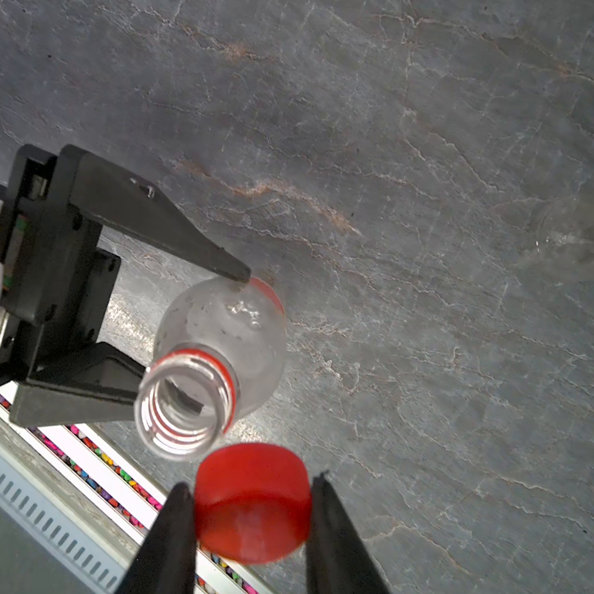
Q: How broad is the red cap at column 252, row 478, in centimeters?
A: around 2.8 cm
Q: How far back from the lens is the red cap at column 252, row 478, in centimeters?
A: around 8.8 cm
